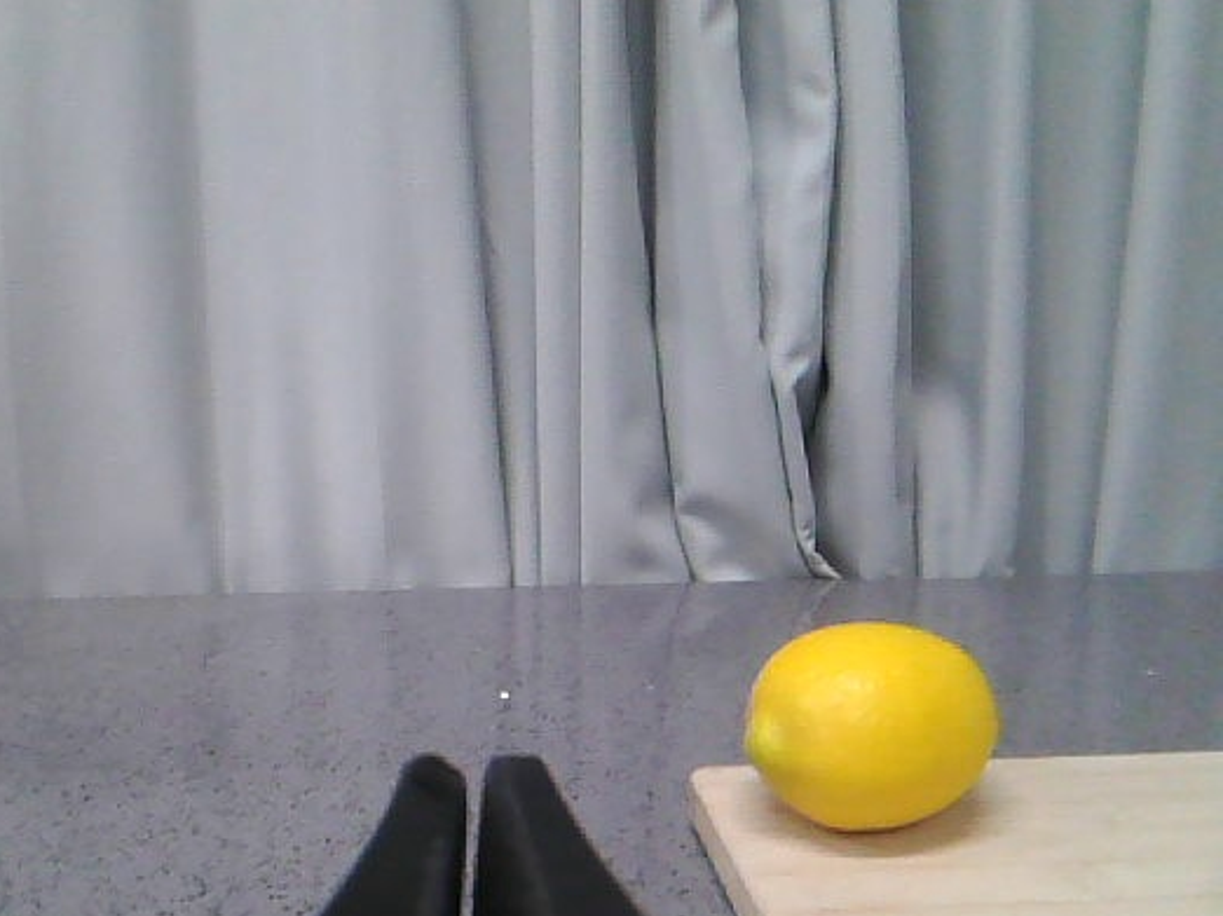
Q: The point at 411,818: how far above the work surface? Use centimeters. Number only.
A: 15.3
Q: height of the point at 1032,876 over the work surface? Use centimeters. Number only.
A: 1.9
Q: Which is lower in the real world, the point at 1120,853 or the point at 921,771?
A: point at 1120,853
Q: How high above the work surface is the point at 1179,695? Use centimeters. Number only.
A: 0.0
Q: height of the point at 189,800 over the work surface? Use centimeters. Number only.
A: 0.0
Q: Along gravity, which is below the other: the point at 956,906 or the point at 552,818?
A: point at 956,906
